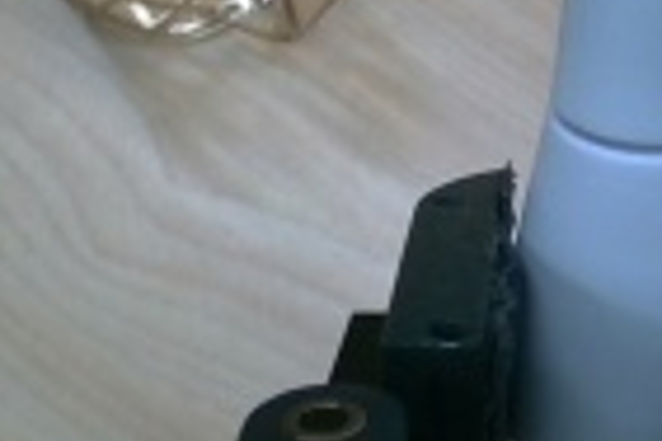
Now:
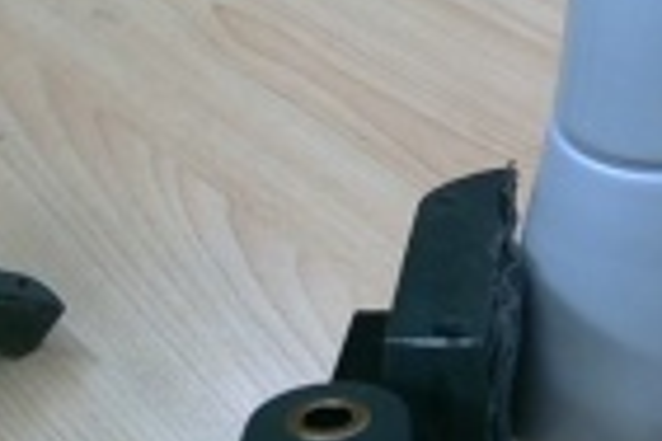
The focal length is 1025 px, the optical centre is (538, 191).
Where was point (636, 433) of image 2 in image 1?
moved
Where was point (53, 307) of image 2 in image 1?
out of view
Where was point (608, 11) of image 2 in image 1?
moved
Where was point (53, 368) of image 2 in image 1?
out of view
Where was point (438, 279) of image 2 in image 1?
on the gripper
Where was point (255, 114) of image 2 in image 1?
out of view
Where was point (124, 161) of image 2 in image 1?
out of view
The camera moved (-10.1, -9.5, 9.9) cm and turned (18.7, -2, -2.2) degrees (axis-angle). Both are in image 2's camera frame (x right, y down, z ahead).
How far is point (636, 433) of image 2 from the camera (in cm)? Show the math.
In image 1: it moved, so can't triangulate
Depth by eye ≈ 9.1 cm
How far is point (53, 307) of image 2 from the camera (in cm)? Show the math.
In image 1: out of view, so can't triangulate
Depth by eye ≈ 25.6 cm
